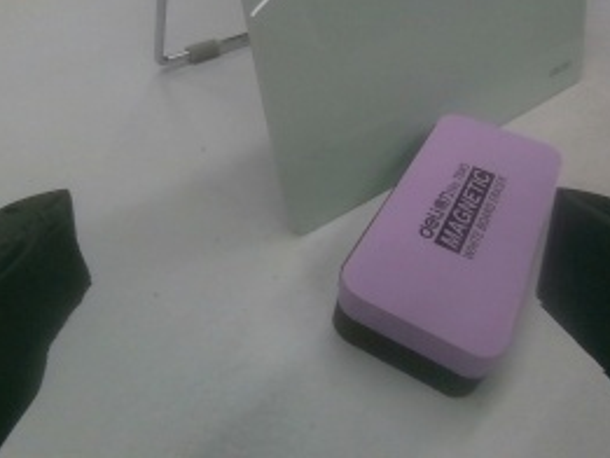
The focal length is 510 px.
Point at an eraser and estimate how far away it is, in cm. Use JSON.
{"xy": [440, 265], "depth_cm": 16.0}
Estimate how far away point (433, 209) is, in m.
0.178
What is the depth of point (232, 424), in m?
0.150
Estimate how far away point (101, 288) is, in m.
0.184
